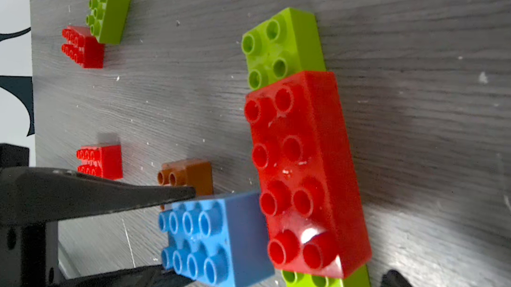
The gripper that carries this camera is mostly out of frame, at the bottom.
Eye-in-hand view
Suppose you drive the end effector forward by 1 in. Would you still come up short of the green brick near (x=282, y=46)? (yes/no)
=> yes
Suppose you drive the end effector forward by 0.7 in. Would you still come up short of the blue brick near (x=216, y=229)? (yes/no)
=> yes
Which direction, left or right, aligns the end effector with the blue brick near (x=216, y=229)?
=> left
